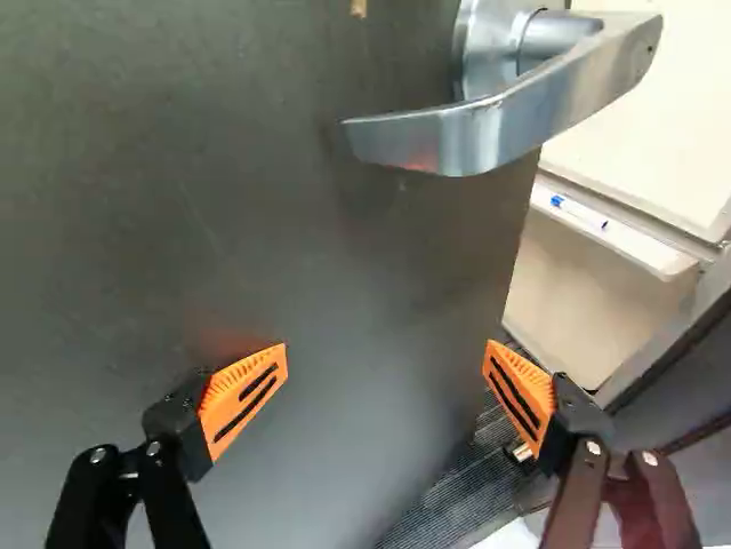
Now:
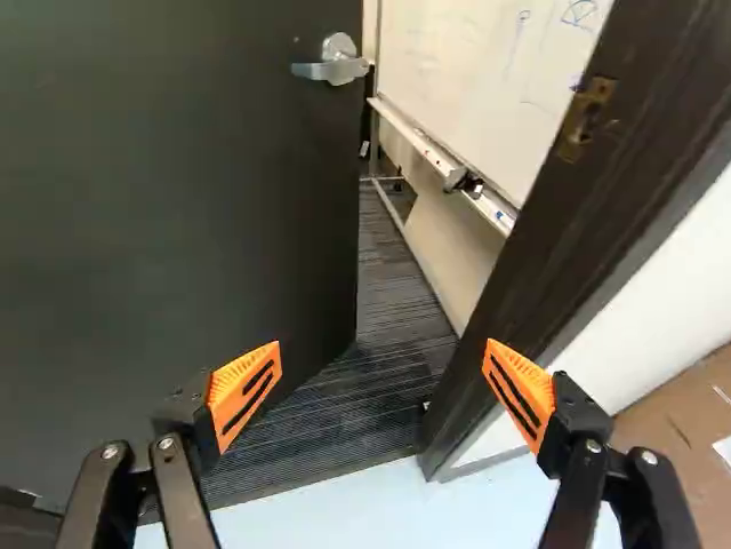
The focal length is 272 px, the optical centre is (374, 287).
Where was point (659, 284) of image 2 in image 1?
out of view
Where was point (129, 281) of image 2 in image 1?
hidden
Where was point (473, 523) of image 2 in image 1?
out of view
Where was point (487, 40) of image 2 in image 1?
out of view
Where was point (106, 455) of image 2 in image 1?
on the gripper
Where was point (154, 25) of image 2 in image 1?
out of view
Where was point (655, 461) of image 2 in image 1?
on the gripper
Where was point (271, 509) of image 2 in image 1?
out of view
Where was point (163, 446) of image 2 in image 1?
on the gripper
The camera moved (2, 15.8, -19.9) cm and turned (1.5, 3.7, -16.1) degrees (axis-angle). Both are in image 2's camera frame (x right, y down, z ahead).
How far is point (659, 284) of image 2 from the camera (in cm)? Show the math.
Match in image 1: out of view, so can't triangulate
Estimated depth ≈ 35.3 cm
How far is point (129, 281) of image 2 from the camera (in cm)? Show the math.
Match in image 1: hidden, so can't triangulate
Estimated depth ≈ 46.5 cm
